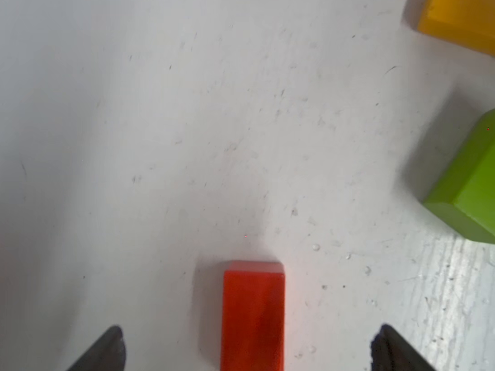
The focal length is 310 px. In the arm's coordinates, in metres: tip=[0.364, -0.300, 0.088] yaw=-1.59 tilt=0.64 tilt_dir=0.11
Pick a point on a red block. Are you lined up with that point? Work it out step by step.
Red block: pixel (252, 341)
Spot straight below the gripper: (259, 300)
Gap right in the image ≈ -0.004 m
Gap up in the image ≈ -0.017 m
Image right, in the arm's axes = (cos(yaw), sin(yaw)) = (cos(-1.59), sin(-1.59)) = (-0.019, -1.000)
Image up, in the arm's axes = (-sin(yaw), cos(yaw)) = (1.000, -0.019)
Move = gap right × image right + gap up × image up = -0.004 × (-0.019, -1.000) + (-0.017) × (1.000, -0.019) = (-0.017, 0.004) m
New position = tip + move = (0.364, -0.300) + (-0.017, 0.004) = (0.347, -0.296) m
Distance to move = √((-0.017)² + 0.004²) = 0.017 m
Lined up (within 0.02 m)? 0.017 < 0.02, so yes
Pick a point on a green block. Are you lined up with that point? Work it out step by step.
Green block: pixel (483, 196)
Spot straight below the gripper: (259, 300)
Gap right in the image ≈ 0.103 m
Gap up in the image ≈ 0.043 m
Image right, in the arm's axes = (cos(yaw), sin(yaw)) = (cos(-1.59), sin(-1.59)) = (-0.019, -1.000)
Image up, in the arm's axes = (-sin(yaw), cos(yaw)) = (1.000, -0.019)
Move = gap right × image right + gap up × image up = 0.103 × (-0.019, -1.000) + 0.043 × (1.000, -0.019) = (0.041, -0.104) m
New position = tip + move = (0.364, -0.300) + (0.041, -0.104) = (0.405, -0.404) m
Distance to move = √(0.041² + (-0.104)²) = 0.112 m
Lined up (within 0.02 m)? 0.112 ≥ 0.02, so no
